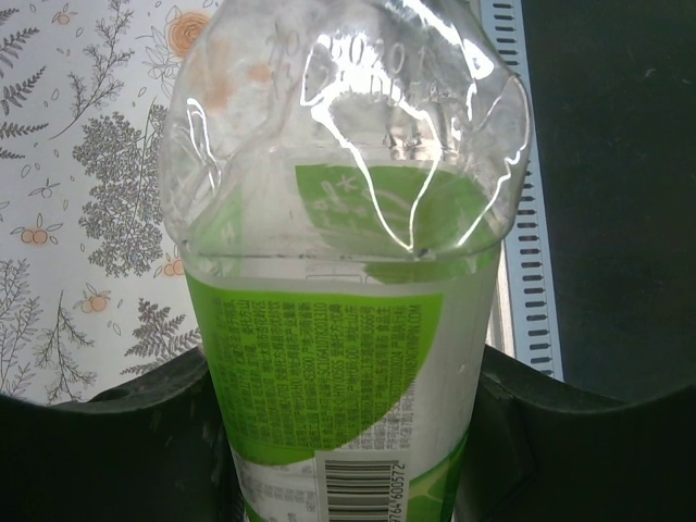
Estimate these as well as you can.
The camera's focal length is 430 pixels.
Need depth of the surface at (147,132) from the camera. About 0.313 m.
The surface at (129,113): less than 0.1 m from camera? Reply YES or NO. NO.
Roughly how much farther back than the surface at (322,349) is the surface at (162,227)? About 0.244 m.
